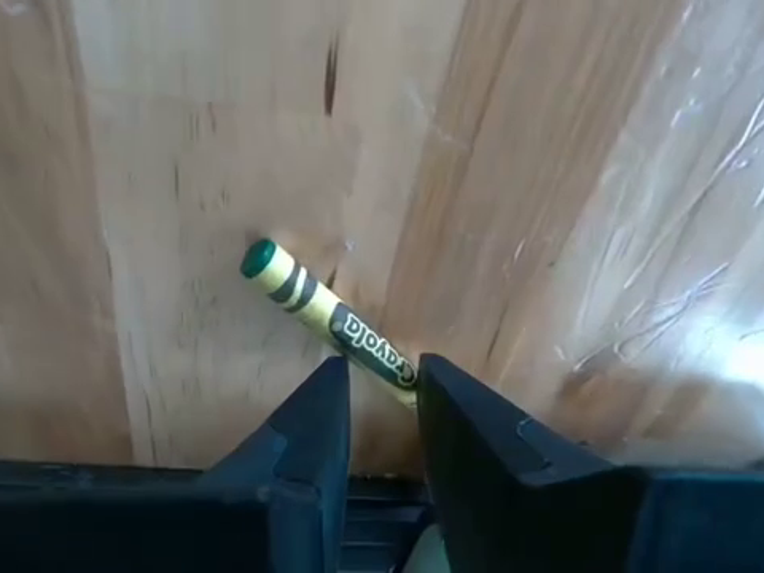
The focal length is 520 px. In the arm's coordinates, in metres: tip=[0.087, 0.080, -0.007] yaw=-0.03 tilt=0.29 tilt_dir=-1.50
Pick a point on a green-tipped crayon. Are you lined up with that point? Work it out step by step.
Green-tipped crayon: pixel (330, 312)
Going straight down, the gripper lands at: (383, 373)
Gap right in the picture ≈ -0.010 m
Gap up in the picture ≈ 0.016 m
Picture right, in the arm's axes = (cos(yaw), sin(yaw)) = (cos(-0.03), sin(-0.03)) = (1.000, -0.030)
Picture up, in the arm's axes = (-sin(yaw), cos(yaw)) = (0.030, 1.000)
Move = gap right × picture right + gap up × picture up = -0.010 × (1.000, -0.030) + 0.016 × (0.030, 1.000) = (-0.010, 0.016) m
Target = tip + move = (0.087, 0.080) + (-0.010, 0.016) = (0.077, 0.096) m
Length of the move = √((-0.010)² + 0.016²) = 0.019 m
Lined up (within 0.02 m)? 0.019 < 0.02, so yes
